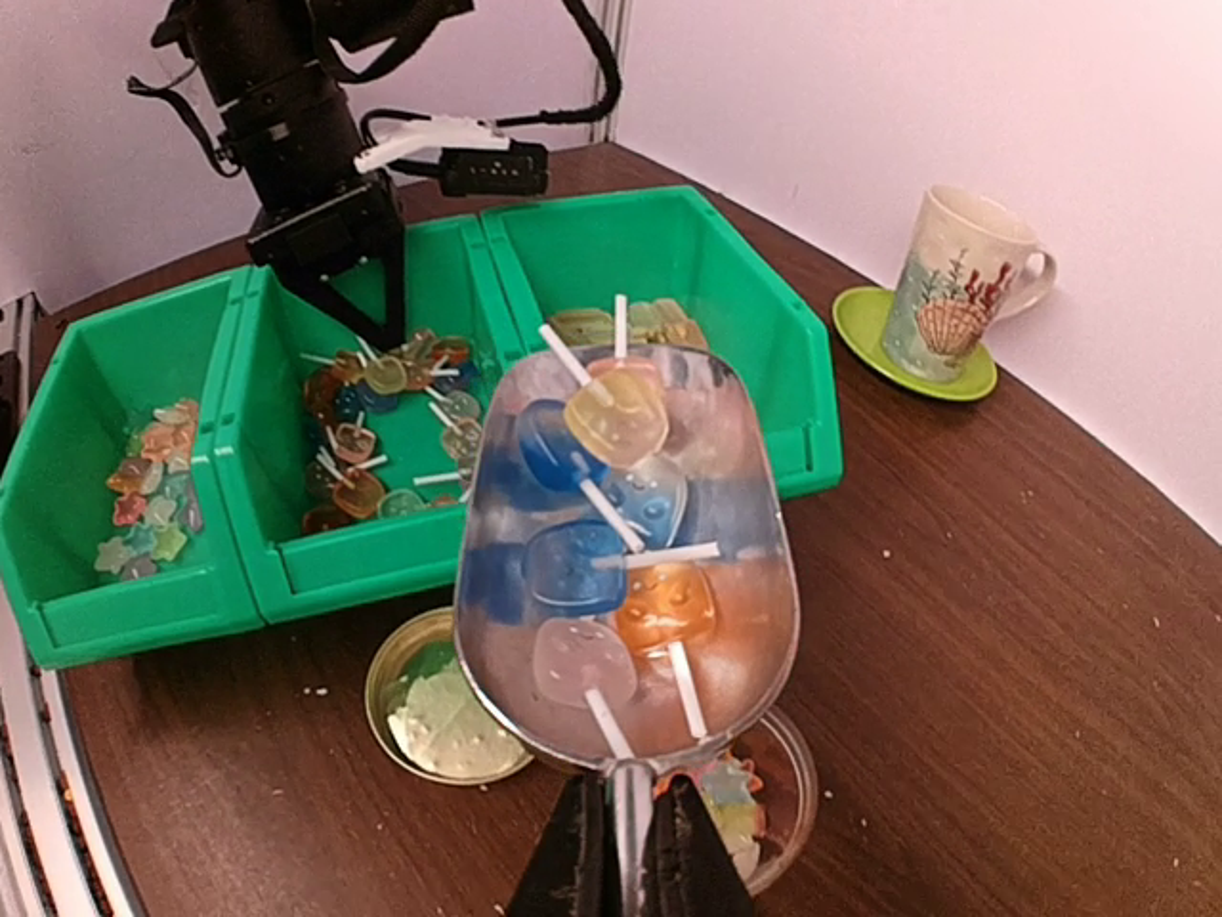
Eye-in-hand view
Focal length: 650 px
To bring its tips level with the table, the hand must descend seventeen centimetres.
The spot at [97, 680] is zero centimetres above the table.
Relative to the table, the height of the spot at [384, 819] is zero centimetres.
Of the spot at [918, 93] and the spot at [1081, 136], the spot at [1081, 136] is higher.
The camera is twenty-seven centimetres above the table.
